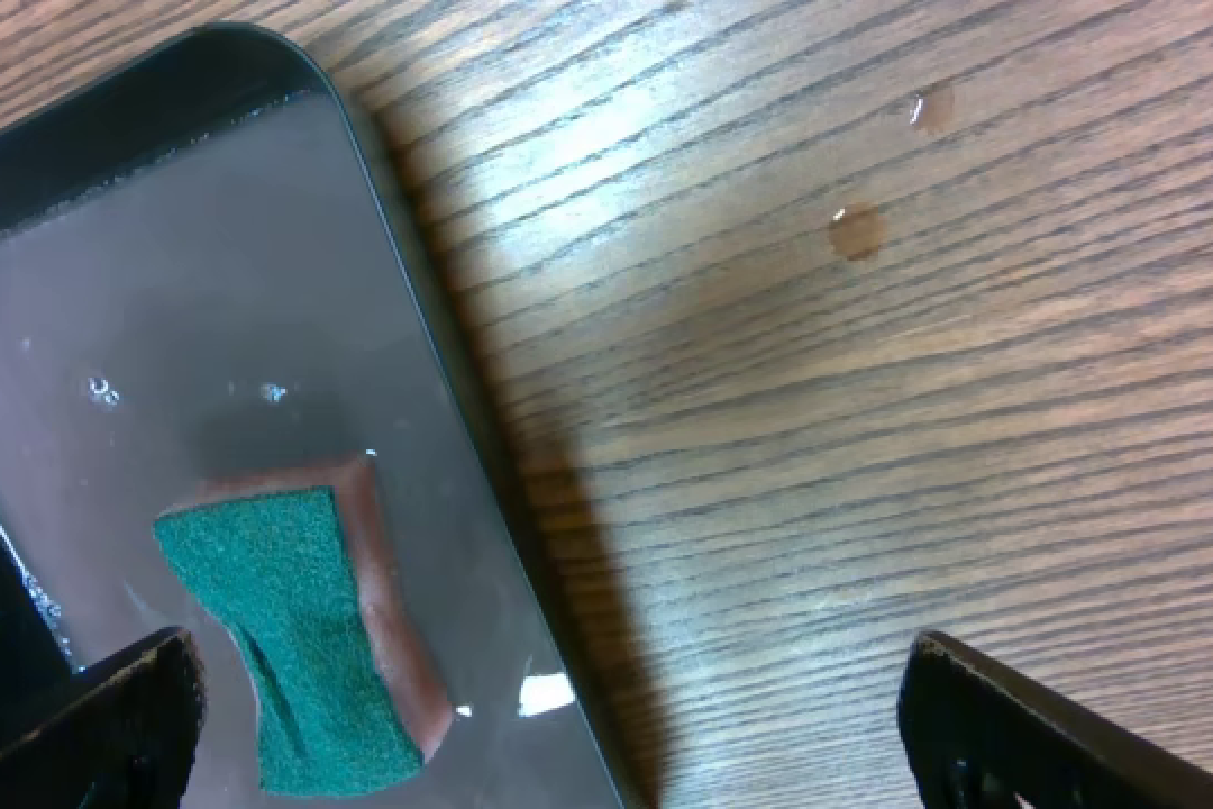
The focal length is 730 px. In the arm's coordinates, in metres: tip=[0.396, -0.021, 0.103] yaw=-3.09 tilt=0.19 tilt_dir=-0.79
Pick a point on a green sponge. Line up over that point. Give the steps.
Green sponge: at (252, 549)
Going straight down, the gripper lands at: (601, 419)
Error right in the picture: about -0.089 m
Error up in the picture: about -0.031 m
Picture right, in the arm's axes = (cos(yaw), sin(yaw)) = (cos(-3.09), sin(-3.09)) = (-0.999, -0.052)
Picture up, in the arm's axes = (-sin(yaw), cos(yaw)) = (0.052, -0.999)
Move = error right * picture right + error up * picture up = -0.089 * (-0.999, -0.052) + (-0.031) * (0.052, -0.999) = (0.087, 0.036) m
Target = tip + move = (0.396, -0.021) + (0.087, 0.036) = (0.483, 0.015) m
Length of the move = sqrt(0.087^2 + 0.036^2) = 0.094 m
Lined up to begin with (within 0.02 m)? 0.094 >= 0.02, so no
